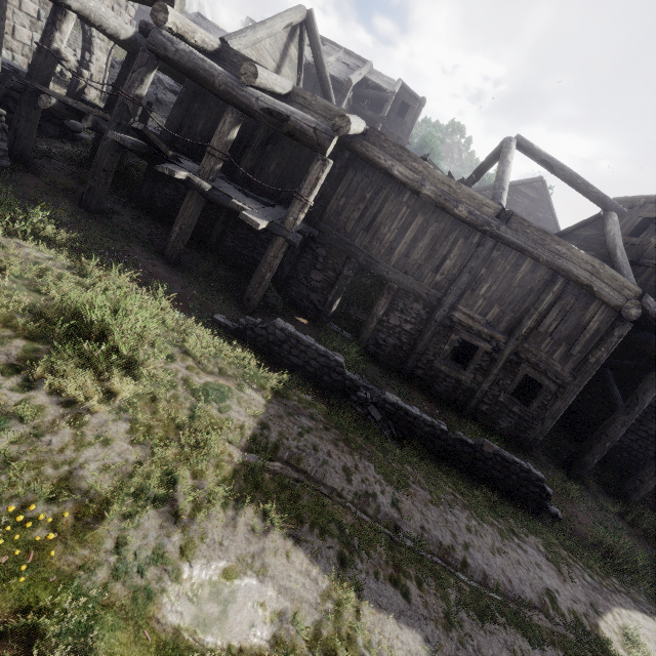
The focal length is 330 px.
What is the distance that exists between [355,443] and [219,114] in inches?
378

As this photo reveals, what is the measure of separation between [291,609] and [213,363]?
3.79 meters

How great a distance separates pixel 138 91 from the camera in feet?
24.5

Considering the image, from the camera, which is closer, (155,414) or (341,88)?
(155,414)

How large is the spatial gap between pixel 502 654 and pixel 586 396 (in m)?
14.5

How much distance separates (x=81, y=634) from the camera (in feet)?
8.34

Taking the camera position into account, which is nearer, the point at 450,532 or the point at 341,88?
the point at 450,532

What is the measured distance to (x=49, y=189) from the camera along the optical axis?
8.11 metres

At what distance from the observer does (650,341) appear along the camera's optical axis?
10531 mm

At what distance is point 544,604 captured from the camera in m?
5.45

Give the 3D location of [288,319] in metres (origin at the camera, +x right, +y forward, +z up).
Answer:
(-1.15, 9.59, 0.25)

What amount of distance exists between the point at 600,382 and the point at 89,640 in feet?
61.3

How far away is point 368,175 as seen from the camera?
937 cm

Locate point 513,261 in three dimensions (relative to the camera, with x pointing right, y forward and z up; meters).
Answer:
(5.40, 9.57, 1.93)

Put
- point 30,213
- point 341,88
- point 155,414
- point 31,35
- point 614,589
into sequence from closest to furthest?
point 155,414 < point 30,213 < point 614,589 < point 31,35 < point 341,88

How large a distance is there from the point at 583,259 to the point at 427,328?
467 cm

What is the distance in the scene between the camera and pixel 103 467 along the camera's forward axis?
3.52 metres

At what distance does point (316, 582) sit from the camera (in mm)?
3729

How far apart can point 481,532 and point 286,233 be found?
7.40 metres

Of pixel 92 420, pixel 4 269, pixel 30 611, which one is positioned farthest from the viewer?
pixel 4 269

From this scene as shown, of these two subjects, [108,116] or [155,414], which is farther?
[108,116]

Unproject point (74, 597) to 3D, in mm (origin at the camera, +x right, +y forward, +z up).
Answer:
(-2071, 2678, -2197)

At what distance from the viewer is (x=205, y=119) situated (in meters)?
9.47
